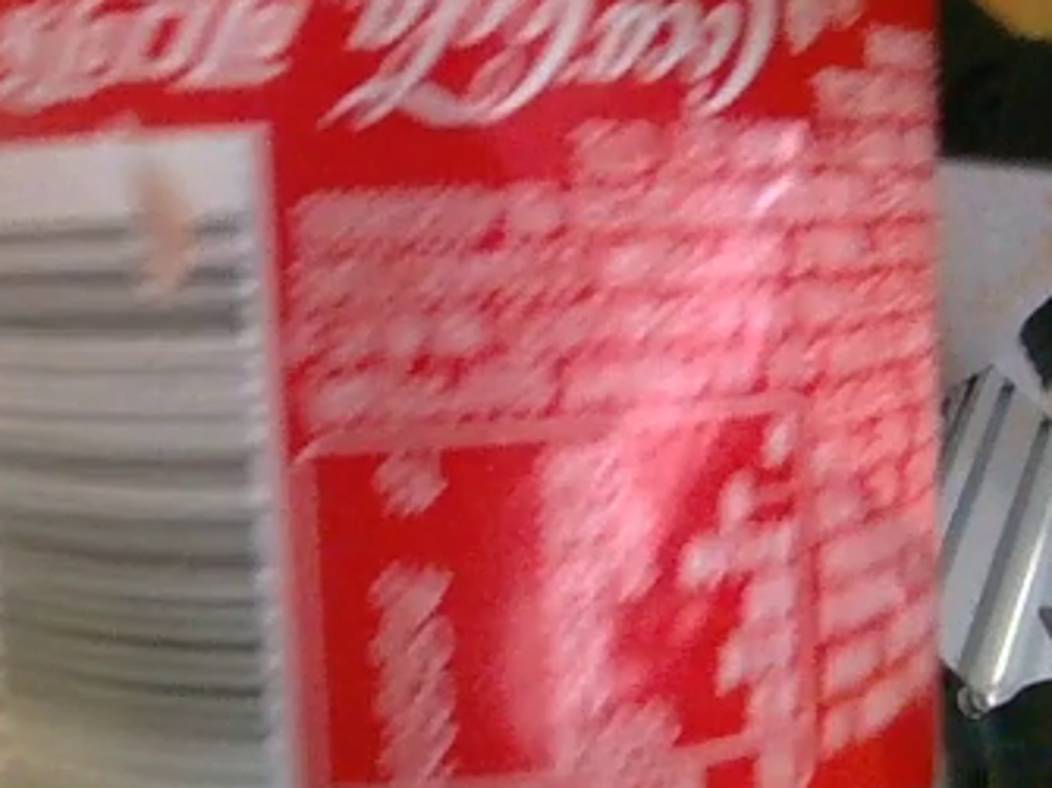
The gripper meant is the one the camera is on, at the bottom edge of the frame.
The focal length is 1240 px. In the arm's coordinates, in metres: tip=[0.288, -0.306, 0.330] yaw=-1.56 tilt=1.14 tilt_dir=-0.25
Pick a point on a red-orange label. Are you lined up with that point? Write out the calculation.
Red-orange label: at (419, 293)
Where the gripper would land if lowered vertically: (430, 767)
Gap right in the picture ≈ -0.027 m
Gap up in the picture ≈ 0.002 m
Picture right, in the arm's axes = (cos(yaw), sin(yaw)) = (cos(-1.56), sin(-1.56)) = (0.011, -1.000)
Picture up, in the arm's axes = (-sin(yaw), cos(yaw)) = (1.000, 0.011)
Move = gap right · picture right + gap up · picture up = -0.027 · (0.011, -1.000) + 0.002 · (1.000, 0.011) = (0.002, 0.027) m
Target = tip + move = (0.288, -0.306) + (0.002, 0.027) = (0.290, -0.279) m
Length of the move = √(0.002² + 0.027²) = 0.027 m
Lined up (within 0.02 m)? 0.027 ≥ 0.02, so no
